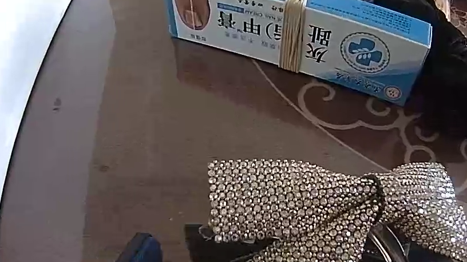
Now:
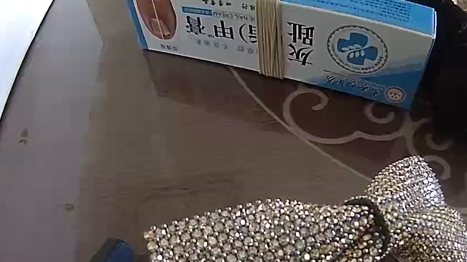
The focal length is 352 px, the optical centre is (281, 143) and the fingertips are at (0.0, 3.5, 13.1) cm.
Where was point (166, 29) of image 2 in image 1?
[199, 21]
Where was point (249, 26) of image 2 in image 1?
[276, 25]
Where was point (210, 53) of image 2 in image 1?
[236, 46]
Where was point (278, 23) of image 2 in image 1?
[301, 25]
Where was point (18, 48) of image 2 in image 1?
[47, 31]
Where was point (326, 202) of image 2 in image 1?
[339, 171]
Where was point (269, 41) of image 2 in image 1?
[291, 39]
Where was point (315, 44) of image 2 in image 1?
[330, 45]
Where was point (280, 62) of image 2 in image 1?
[298, 58]
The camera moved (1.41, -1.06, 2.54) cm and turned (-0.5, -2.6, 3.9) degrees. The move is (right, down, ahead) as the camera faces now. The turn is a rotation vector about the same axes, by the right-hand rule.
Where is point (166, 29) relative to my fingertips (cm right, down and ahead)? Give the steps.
In image 1: (199, 21)
Lens distortion: noticeable, but triangulation still works here
With the camera's turn undone = (199, 21) rotated by (0.5, 2.6, -3.9) degrees = (207, 24)
Shift in x = 207 - 166 = 41 px
Pixels from centre = 207 - 281 = -74 px
Depth = (focal length * move right - pixels from centre * move ahead) / shift = (352 * 1.41 - (-74) * 2.54) / 41 = (496.32 - (-187.96)) / 41 = 684.28 / 41 = 16.7 cm
Right of the camera ~ -5.9 cm
Down from the camera ~ -5.8 cm
From the fingertips = (right, down, depth) - fingertips = (-5.9, -5.8, 16.7) - (0.0, 3.5, 13.1) = (-5.9, -9.3, 3.6) cm
Would closing now pinch that exact spot? no
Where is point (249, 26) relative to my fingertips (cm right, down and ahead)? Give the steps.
In image 1: (276, 25)
Lens distortion: small
With the camera's turn undone = (276, 25) rotated by (0.5, 2.6, -3.9) degrees = (284, 22)
Shift in x = 284 - 249 = 35 px
Pixels from centre = 284 - 281 = 3 px
Depth = (focal length * move right - pixels from centre * move ahead) / shift = (352 * 1.41 - 3 * 2.54) / 35 = (496.32 - 7.62) / 35 = 488.7 / 35 = 14.0 cm
Right of the camera ~ -1.3 cm
Down from the camera ~ -4.8 cm
From the fingertips = (right, down, depth) - fingertips = (-1.3, -4.8, 14.0) - (0.0, 3.5, 13.1) = (-1.3, -8.3, 0.9) cm
Would closing now pinch that exact spot? no
